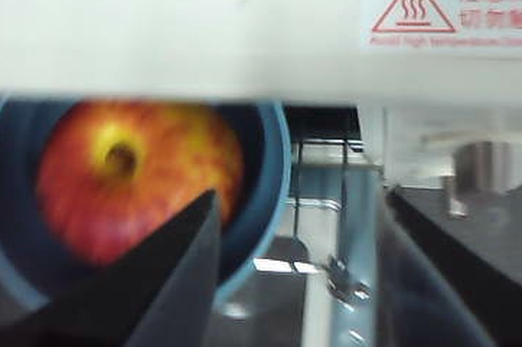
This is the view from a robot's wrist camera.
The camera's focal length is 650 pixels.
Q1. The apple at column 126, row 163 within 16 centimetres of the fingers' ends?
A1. Yep

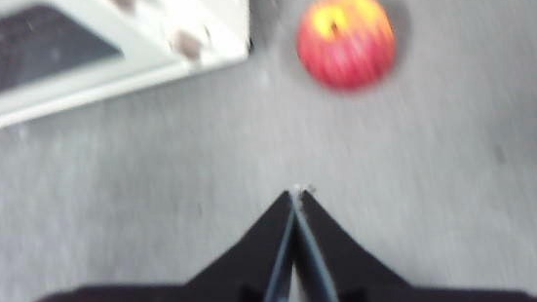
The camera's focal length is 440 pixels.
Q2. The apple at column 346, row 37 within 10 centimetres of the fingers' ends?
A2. Nope

